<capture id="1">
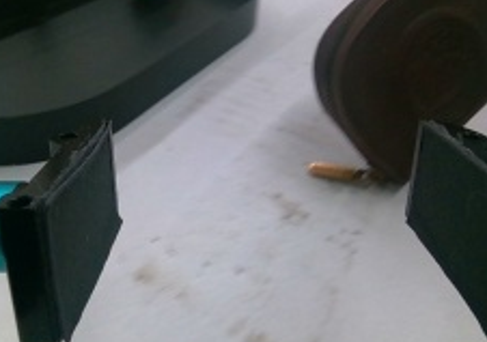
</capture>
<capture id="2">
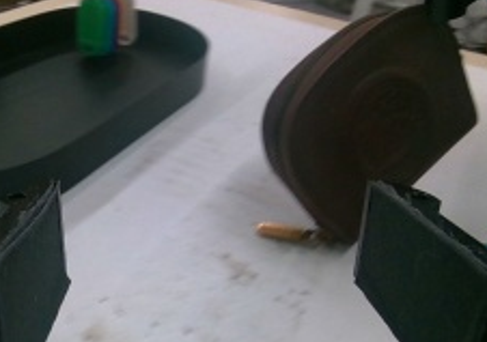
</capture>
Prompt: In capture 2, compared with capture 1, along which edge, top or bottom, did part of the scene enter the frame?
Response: top

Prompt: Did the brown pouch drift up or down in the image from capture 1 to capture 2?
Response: down

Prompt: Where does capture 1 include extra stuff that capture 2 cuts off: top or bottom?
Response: bottom

